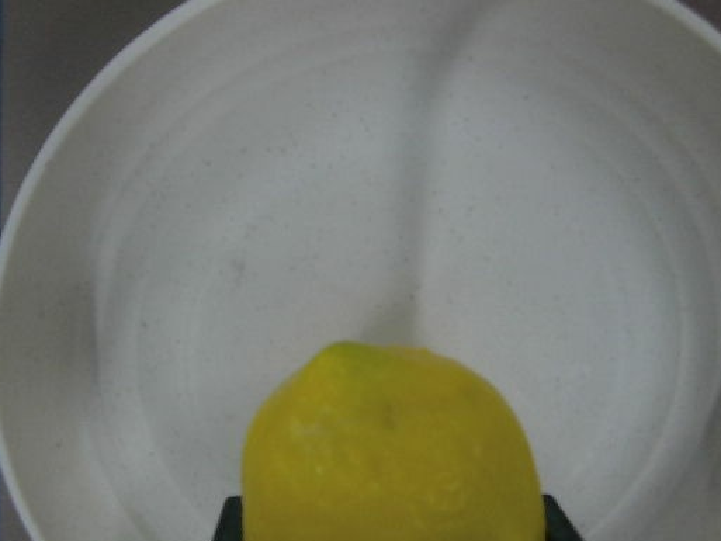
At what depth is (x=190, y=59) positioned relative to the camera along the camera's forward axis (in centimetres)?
13.8

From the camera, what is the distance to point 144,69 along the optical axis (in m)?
0.13

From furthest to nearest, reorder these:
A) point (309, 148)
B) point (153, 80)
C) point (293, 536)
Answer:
1. point (309, 148)
2. point (153, 80)
3. point (293, 536)

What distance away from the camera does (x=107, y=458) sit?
6.61 inches

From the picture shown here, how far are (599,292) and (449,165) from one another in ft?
0.17

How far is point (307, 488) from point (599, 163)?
0.341ft

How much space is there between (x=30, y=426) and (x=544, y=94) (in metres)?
0.14

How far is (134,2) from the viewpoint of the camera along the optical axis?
0.504ft

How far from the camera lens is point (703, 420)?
0.574ft

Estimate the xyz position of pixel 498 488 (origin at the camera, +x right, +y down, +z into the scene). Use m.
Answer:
(0.024, 0.038, 0.114)

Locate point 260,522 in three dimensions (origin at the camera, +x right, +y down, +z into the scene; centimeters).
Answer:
(-1.8, 4.5, 11.6)

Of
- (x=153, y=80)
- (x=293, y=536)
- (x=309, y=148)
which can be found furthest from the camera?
(x=309, y=148)

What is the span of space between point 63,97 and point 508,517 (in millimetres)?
137

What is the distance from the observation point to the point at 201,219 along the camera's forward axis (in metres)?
0.16

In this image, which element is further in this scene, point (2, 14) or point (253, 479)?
point (2, 14)

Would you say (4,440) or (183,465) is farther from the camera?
(183,465)

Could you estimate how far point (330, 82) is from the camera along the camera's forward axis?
15.3 centimetres

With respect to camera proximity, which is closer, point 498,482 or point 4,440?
point 498,482

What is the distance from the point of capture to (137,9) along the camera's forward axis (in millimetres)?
154

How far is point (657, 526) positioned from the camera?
7.09 inches

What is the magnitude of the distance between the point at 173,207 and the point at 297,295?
3.8cm

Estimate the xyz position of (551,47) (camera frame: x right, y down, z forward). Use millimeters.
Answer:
(42, -49, 147)

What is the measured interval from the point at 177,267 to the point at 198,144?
3.2 centimetres
